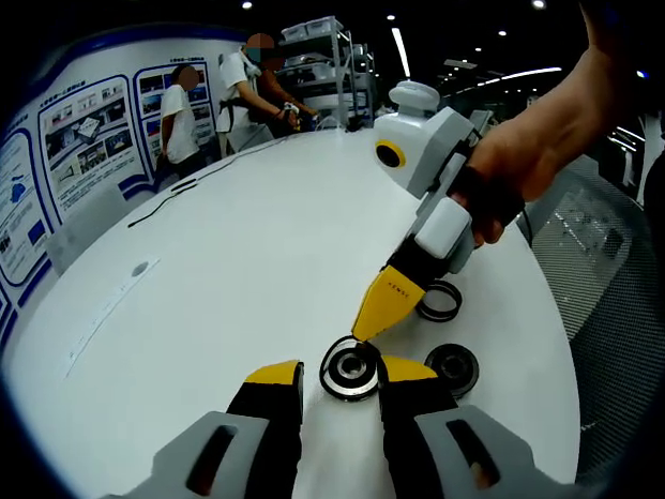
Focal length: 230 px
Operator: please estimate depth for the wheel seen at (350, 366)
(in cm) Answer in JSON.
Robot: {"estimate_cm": 13.7}
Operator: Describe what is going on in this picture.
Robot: Grippers with yellow tips are working around small round parts on a white table, and a person's hand is holding one of the grippers. In the background, people in white tops stand near shelves, and posters cover the wall to the left.
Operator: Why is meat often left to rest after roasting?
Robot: So it keeps more of its juices.
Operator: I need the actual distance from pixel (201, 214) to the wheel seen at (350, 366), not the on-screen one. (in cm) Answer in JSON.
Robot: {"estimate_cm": 45.5}
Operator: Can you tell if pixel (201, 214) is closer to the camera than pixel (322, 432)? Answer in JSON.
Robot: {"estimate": false}
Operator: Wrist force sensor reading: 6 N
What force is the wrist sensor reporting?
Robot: The wrist sensor is reporting a force of 6 N.
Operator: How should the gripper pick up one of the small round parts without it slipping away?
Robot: Grip its outer edge gently from both sides.
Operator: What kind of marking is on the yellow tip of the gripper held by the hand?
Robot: Small dark lettering
